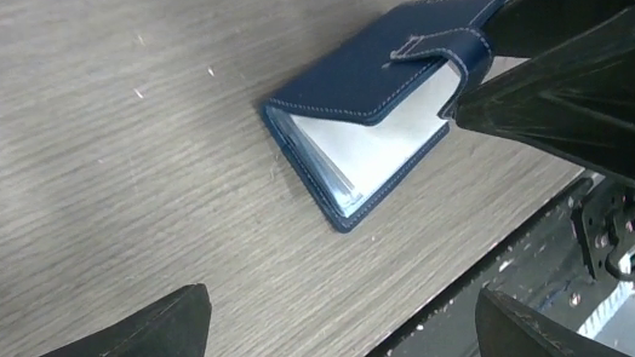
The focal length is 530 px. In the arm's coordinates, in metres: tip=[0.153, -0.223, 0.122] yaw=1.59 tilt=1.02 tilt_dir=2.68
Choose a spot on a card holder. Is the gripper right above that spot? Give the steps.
Card holder: pixel (355, 117)
Spot straight below the gripper: (194, 271)
Gap right in the image: about 0.041 m
Gap up in the image: about 0.064 m
Image right, in the arm's axes = (cos(yaw), sin(yaw)) = (cos(1.59), sin(1.59)) = (-0.019, 1.000)
Image up, in the arm's axes = (-sin(yaw), cos(yaw)) = (-1.000, -0.019)
Move = gap right * image right + gap up * image up = 0.041 * (-0.019, 1.000) + 0.064 * (-1.000, -0.019) = (-0.065, 0.040) m
Goal = tip + move = (0.153, -0.223) + (-0.065, 0.040) = (0.088, -0.183) m
Length of the move = sqrt((-0.065)^2 + 0.040^2) = 0.076 m
Lined up (within 0.02 m)? 0.076 >= 0.02, so no
